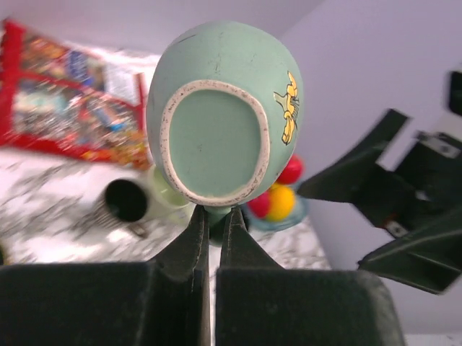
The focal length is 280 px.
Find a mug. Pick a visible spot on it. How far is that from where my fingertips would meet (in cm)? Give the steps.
Where the fingertips would meet: at (220, 212), depth ~ 14.9 cm
Mug: at (225, 104), depth ~ 9.5 cm
Forward = object depth - fingertip depth = 9.5 - 14.9 = -5.4 cm
Right of the fingertips ~ 0.4 cm
Down from the fingertips ~ -4.3 cm
Straight-line distance = sqrt(forward**2 + right**2 + down**2) = sqrt((-5.4)**2 + 0.4**2 + (-4.3)**2) = 6.9 cm
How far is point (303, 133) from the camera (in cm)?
87.6
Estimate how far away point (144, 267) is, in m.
0.036
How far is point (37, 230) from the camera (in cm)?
38.3
